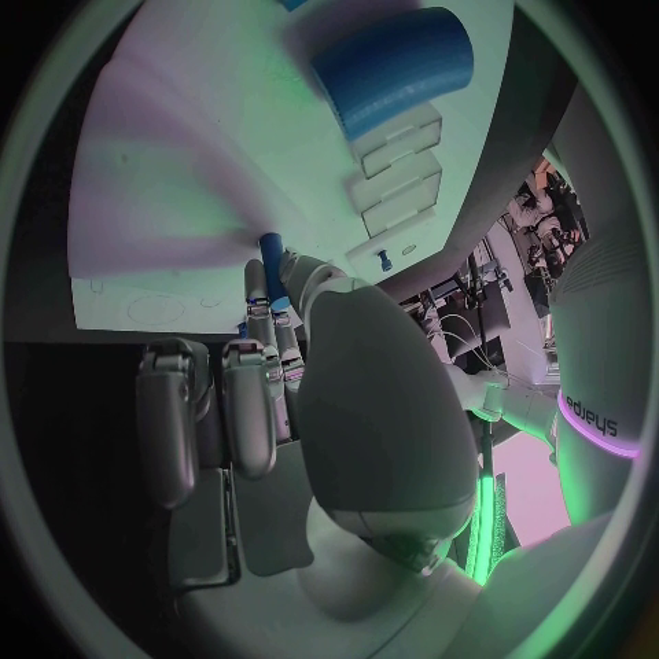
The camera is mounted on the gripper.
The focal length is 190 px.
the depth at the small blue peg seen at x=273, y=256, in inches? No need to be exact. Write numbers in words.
five inches
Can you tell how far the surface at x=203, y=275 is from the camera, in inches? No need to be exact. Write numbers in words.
five inches
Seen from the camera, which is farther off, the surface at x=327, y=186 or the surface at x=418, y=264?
the surface at x=418, y=264
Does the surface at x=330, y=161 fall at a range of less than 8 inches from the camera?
yep
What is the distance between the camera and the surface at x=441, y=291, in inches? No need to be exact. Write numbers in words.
fifty inches
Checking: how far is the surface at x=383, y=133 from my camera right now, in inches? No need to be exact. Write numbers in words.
three inches
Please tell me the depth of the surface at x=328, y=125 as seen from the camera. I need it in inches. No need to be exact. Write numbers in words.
three inches
